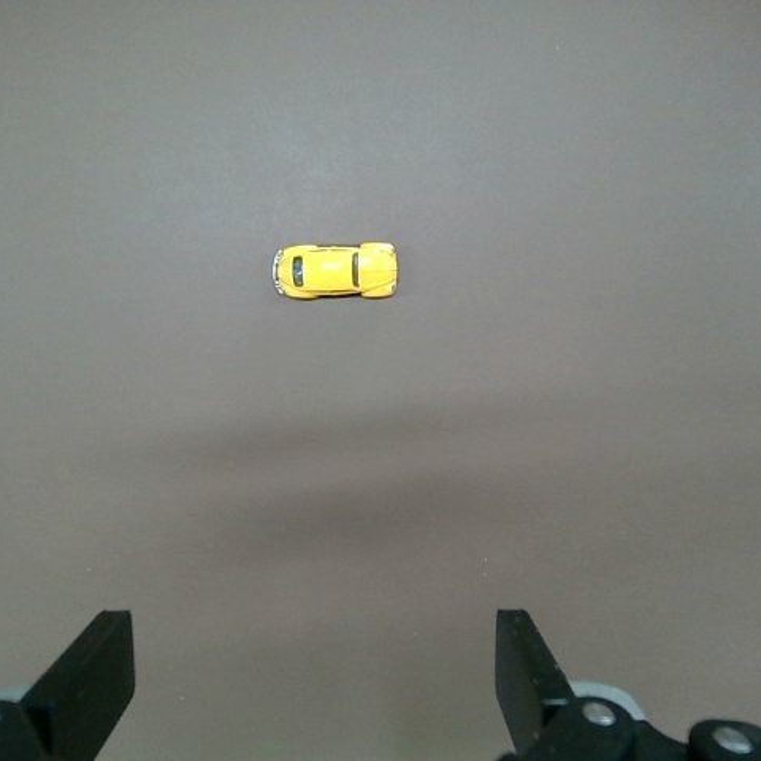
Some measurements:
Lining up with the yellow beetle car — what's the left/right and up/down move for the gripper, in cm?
2.9 to the left, then 13.0 up

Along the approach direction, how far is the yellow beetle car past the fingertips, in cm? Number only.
37.8

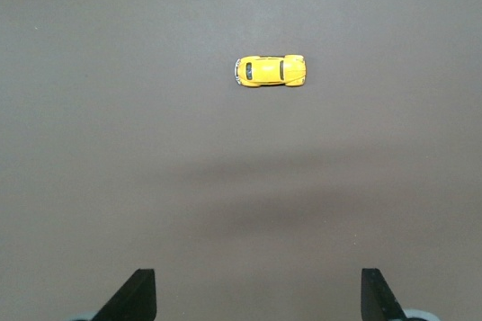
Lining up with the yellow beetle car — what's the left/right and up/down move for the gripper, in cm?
2.9 to the left, then 13.7 up

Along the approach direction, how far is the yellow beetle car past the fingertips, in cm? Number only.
37.6

